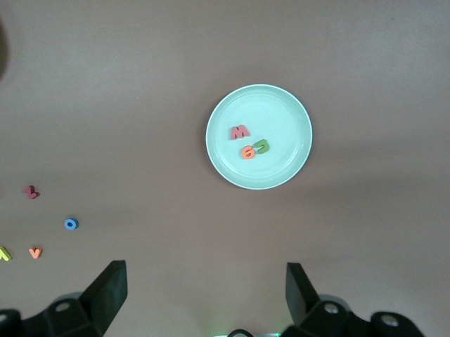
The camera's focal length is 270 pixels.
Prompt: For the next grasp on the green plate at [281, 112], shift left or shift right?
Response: right

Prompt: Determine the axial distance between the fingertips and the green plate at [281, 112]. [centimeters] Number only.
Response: 36.4

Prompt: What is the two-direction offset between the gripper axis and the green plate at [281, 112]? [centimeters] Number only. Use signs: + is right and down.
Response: 11.7, -12.6

